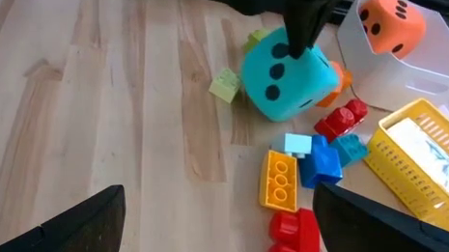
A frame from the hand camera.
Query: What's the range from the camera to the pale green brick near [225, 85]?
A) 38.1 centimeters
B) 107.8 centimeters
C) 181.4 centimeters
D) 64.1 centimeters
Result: A
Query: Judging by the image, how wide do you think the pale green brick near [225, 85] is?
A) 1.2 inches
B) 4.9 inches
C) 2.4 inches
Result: A
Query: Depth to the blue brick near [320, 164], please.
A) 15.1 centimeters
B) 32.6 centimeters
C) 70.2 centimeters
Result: B
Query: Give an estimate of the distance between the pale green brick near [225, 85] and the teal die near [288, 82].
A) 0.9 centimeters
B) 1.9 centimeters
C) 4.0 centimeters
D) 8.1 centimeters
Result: D
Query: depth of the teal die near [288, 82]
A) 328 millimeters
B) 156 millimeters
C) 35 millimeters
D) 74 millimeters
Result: A
